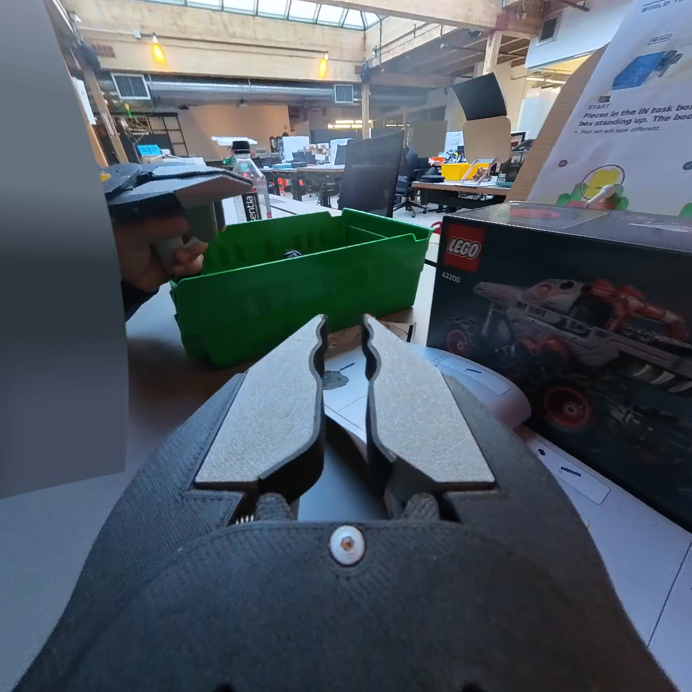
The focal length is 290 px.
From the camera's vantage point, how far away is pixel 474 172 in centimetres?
204.2

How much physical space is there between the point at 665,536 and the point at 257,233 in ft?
1.621

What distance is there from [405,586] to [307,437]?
37 mm

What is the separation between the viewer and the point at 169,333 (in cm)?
37.4

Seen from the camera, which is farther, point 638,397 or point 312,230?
point 312,230

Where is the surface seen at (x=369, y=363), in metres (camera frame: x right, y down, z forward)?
(0.009, 0.007, 0.110)

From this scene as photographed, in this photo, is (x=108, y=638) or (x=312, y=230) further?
(x=312, y=230)

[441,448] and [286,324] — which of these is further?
[286,324]

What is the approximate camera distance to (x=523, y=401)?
207mm

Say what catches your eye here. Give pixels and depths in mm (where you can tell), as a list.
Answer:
- water bottle (252,205)
- open white booklet (475,378): 216 mm
- black Lego set box (561,318): 172 mm
- bin (292,296): 297 mm

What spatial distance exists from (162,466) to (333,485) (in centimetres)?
14.4

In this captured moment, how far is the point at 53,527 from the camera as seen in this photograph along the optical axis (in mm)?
177

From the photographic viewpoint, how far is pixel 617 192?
0.247 metres

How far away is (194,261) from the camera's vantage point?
0.337 metres

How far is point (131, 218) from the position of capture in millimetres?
257

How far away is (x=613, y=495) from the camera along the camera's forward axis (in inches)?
6.89

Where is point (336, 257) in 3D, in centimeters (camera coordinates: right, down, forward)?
(-1.0, -9.0, 29.6)

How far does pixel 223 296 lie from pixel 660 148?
38.0cm
